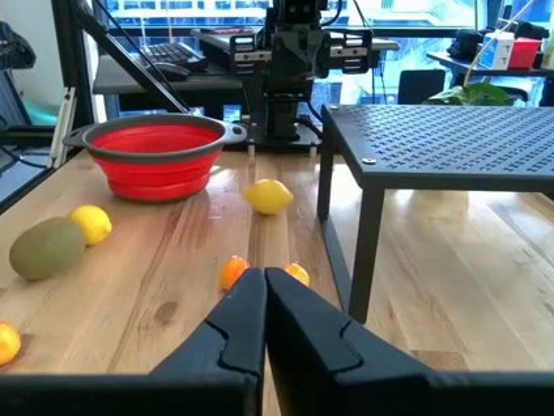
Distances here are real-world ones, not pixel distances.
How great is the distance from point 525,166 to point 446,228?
0.710ft

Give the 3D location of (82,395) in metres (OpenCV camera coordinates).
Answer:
(-0.016, 0.015, 0.033)

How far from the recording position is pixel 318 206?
1.754ft

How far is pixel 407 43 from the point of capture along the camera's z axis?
3.620 m

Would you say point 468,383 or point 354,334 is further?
point 354,334

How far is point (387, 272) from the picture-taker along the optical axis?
1.430 feet

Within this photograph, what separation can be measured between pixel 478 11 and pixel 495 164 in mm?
3703

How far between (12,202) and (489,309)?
566mm

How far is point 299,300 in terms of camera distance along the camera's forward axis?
8.4 centimetres

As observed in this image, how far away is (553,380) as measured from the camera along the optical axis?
38mm

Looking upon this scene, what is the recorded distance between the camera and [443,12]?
3.557 m

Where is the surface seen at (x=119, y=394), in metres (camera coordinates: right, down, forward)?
(-0.013, 0.015, 0.033)

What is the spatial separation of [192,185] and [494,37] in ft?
7.641

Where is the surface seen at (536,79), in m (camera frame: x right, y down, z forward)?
(1.430, -0.716, 2.531)

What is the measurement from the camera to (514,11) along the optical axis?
345.1cm

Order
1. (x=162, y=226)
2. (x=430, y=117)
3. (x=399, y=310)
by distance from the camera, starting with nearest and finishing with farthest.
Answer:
(x=399, y=310)
(x=430, y=117)
(x=162, y=226)

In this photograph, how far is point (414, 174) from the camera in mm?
300

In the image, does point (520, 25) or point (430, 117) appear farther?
point (520, 25)

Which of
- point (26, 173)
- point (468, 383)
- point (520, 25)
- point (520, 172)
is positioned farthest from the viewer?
point (520, 25)

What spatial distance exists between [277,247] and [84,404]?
0.436 m

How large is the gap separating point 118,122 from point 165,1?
336.1 centimetres

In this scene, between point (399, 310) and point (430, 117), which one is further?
point (430, 117)

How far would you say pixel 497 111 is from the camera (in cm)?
47.7
